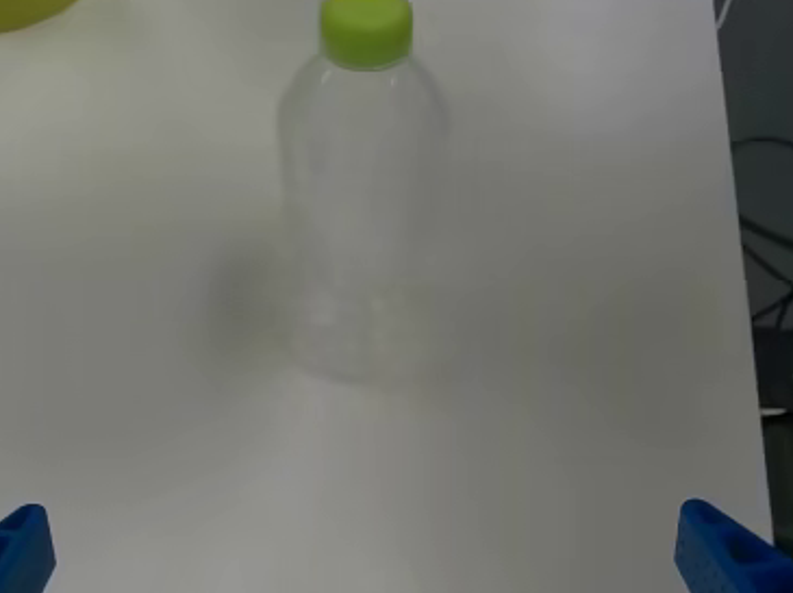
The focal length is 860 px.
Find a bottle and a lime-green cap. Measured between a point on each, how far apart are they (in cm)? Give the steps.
Bottle: at (361, 146), depth ≈ 30.0 cm
Lime-green cap: at (361, 27), depth ≈ 27.3 cm
Difference in the image plane ≈ 3.4 cm
Depth difference = 30.0 − 27.3 = 2.7 cm
Distance = √(difference in the image plane² + depth difference²) = √(3.4² + 2.7²) = 4.3 cm
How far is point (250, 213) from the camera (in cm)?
49.1
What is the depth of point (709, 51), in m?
0.58
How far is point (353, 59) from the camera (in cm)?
27.9
